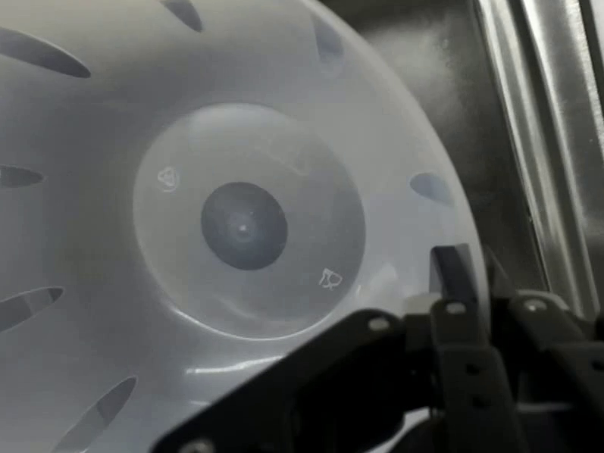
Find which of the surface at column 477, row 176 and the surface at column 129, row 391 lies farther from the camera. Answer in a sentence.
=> Given the surface at column 477, row 176 and the surface at column 129, row 391, the farther one from the lens is the surface at column 477, row 176.
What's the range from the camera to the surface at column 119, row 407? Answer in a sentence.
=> The distance between the camera and the surface at column 119, row 407 comes out to 239 mm.
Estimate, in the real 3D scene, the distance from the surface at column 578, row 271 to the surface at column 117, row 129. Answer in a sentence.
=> The actual distance between the surface at column 578, row 271 and the surface at column 117, row 129 is close to 246 mm.
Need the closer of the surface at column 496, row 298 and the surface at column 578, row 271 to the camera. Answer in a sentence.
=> Of the surface at column 496, row 298 and the surface at column 578, row 271, the shallower in depth is the surface at column 496, row 298.
